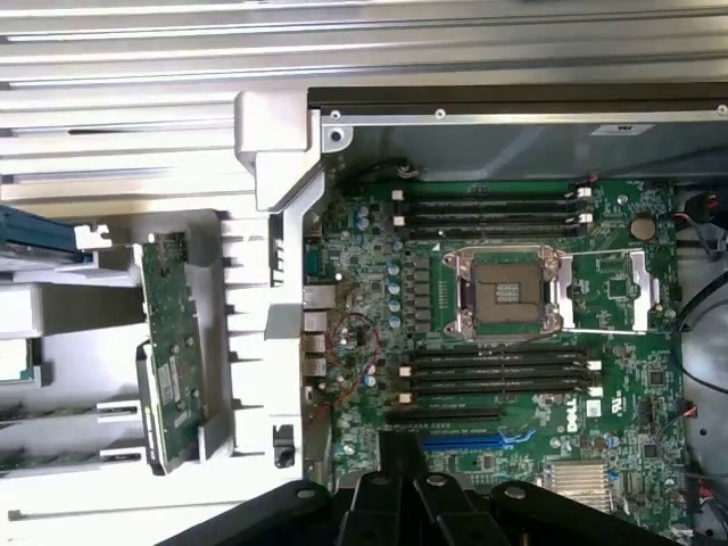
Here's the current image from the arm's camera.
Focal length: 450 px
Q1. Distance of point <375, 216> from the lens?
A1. 0.362m

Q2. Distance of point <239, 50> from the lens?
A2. 0.385m

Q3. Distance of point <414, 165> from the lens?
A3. 0.331m

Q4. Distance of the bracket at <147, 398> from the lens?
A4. 0.291m

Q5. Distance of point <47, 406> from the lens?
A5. 0.362m

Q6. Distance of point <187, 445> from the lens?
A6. 0.322m

